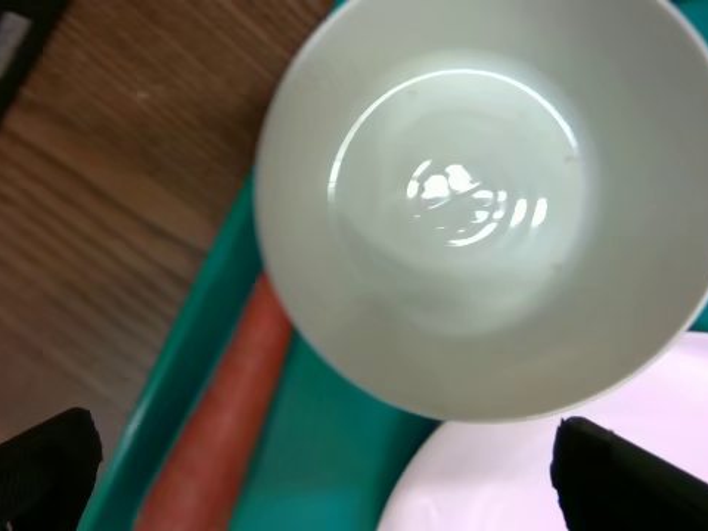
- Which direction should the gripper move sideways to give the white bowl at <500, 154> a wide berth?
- Left
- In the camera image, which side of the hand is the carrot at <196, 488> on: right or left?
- Left
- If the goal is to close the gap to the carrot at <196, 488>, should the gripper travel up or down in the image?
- Down
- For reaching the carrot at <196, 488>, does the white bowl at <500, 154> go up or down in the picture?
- Down
